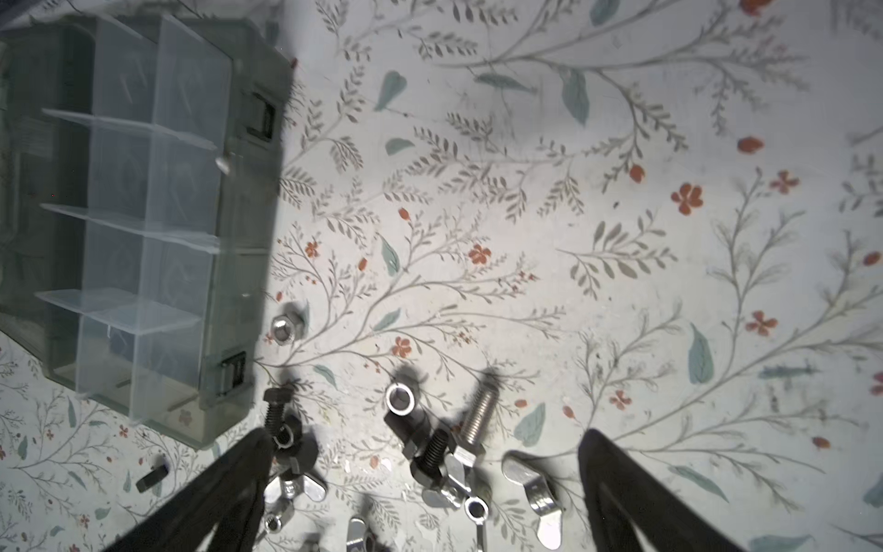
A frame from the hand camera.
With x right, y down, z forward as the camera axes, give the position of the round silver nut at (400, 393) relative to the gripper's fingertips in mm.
(-19, 41, 149)
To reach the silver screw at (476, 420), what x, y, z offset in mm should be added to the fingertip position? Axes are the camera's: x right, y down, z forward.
(36, 48, 119)
